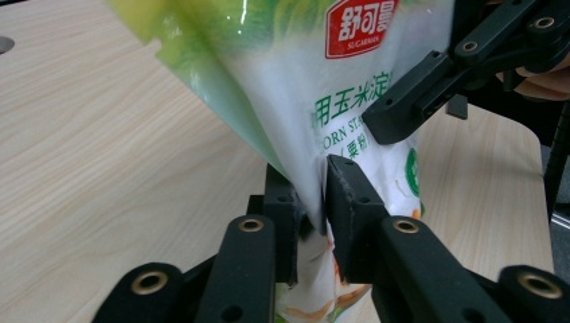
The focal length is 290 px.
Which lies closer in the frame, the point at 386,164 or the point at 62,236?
the point at 386,164

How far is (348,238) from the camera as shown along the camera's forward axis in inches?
3.01

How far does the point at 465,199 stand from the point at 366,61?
0.605 ft

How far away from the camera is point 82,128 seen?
0.744 feet

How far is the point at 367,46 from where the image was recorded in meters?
0.09

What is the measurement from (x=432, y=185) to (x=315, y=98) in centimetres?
18.2

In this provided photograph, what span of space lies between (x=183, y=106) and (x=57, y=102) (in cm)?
10.3

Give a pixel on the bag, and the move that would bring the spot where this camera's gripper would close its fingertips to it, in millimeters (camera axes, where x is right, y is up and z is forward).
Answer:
(303,81), offset (-5, 30, -31)

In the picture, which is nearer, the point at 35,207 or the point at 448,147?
the point at 35,207

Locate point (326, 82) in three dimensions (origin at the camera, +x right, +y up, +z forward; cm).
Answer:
(1.2, 2.4, 8.7)

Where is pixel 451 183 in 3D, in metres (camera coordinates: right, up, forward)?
(0.133, -0.018, 0.233)

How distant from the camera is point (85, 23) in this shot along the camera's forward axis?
1.102ft

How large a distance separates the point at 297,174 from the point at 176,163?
152mm

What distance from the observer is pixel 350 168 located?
0.298 ft

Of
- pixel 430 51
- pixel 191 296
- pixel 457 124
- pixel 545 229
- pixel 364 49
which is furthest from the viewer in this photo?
pixel 457 124

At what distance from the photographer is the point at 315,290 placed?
0.10m

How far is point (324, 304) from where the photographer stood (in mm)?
101

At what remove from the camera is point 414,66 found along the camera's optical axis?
0.392 feet
